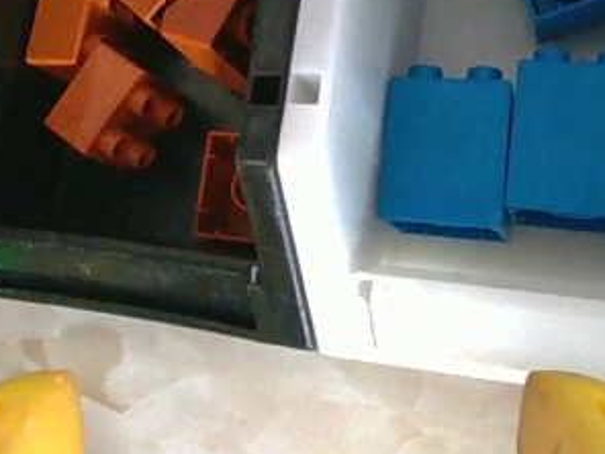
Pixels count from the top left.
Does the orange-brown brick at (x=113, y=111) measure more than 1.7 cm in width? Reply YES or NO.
YES
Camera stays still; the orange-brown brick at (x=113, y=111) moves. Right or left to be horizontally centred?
right
